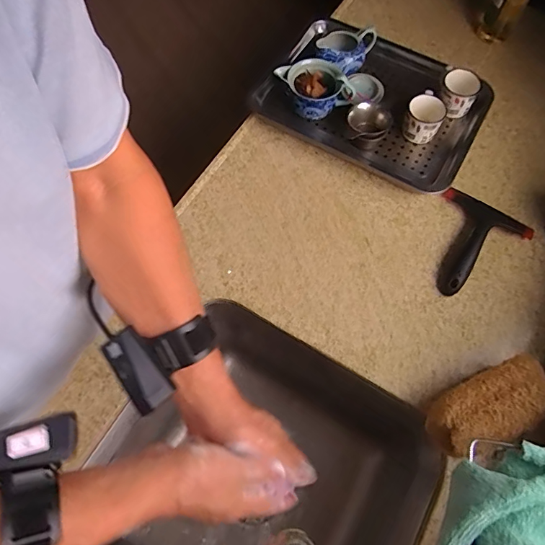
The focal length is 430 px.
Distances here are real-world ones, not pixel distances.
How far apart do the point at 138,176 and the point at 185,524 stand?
58.3 cm

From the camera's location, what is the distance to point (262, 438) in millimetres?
409

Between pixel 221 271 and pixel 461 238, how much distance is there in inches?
14.09

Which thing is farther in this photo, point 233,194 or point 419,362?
point 233,194

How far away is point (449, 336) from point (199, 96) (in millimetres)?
2018

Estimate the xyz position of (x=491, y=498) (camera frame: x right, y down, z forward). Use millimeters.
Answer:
(147, 150, 296)

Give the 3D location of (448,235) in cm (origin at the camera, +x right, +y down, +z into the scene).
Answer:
(26.4, -5.7, 63.8)

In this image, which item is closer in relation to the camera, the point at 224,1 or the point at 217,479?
the point at 217,479

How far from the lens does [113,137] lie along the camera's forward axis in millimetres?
321

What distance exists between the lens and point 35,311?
1.141ft

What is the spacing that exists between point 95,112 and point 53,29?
0.062m

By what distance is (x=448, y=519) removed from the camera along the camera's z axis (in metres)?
0.298

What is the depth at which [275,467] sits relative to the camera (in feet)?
1.311

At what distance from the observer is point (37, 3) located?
220mm

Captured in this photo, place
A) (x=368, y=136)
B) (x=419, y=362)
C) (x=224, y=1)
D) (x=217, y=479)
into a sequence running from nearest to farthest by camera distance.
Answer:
(x=217, y=479)
(x=419, y=362)
(x=368, y=136)
(x=224, y=1)

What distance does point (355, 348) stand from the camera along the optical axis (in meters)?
0.581

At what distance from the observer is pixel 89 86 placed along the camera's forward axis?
273 mm

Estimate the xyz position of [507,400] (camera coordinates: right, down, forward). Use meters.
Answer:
(0.261, 0.141, 0.484)

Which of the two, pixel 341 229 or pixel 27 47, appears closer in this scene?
pixel 27 47

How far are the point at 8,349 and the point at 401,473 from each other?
0.580 metres

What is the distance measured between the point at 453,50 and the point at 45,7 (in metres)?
0.764

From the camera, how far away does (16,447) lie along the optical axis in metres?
0.323

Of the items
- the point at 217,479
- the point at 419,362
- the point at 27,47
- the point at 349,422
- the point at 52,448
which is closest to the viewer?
the point at 27,47
